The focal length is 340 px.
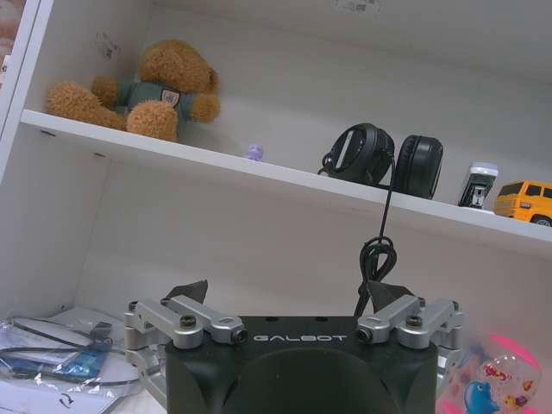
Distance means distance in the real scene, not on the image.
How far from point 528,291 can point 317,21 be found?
0.650m

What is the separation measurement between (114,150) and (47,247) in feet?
0.687

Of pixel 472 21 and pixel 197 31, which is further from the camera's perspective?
pixel 197 31

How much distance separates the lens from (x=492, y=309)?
0.635 m

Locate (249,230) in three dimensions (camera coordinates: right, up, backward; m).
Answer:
(-0.043, -0.042, -0.666)

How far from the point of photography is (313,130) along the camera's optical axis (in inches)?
26.67

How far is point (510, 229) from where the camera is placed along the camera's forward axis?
41.4cm

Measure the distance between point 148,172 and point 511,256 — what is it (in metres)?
0.726

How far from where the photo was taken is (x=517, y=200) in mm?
521

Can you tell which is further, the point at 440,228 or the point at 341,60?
the point at 341,60

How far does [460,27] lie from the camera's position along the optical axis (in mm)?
565

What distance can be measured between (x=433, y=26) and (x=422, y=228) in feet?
1.154

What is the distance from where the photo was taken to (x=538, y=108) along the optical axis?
0.656m

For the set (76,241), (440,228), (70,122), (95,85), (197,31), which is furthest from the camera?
(197,31)

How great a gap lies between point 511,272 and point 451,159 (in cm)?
24.3

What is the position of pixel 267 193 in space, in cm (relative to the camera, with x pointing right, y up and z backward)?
(-0.7, 2.9, -61.9)

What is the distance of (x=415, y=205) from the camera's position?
421mm

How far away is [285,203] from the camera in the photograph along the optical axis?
662 mm

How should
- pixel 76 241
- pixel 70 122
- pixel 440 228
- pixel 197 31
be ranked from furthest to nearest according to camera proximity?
pixel 197 31 > pixel 76 241 > pixel 440 228 > pixel 70 122

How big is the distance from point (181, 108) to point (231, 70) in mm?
157

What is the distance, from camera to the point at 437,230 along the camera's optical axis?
570 millimetres

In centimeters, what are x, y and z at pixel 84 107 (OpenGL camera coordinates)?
(-27.7, 15.1, -49.5)

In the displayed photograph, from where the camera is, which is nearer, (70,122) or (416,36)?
(70,122)
